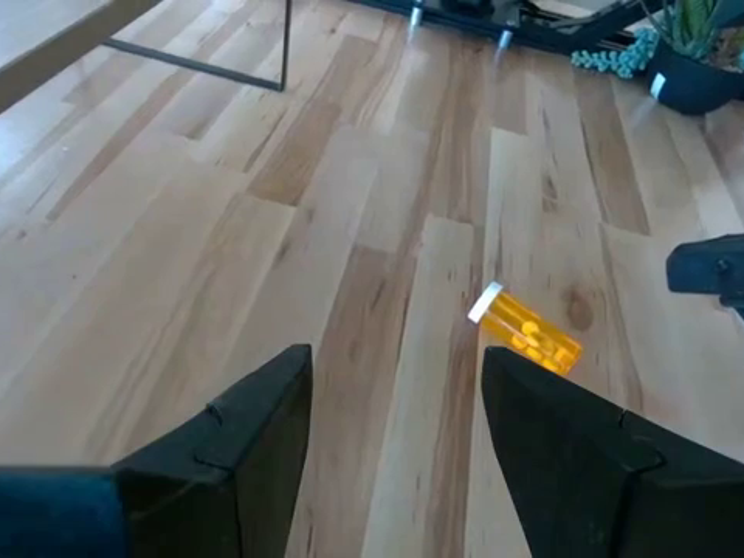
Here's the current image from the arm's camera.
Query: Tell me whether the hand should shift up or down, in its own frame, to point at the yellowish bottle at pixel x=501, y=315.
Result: Down
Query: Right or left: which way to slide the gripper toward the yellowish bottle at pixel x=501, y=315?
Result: Right
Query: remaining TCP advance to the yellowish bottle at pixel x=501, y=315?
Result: 17.6 centimetres
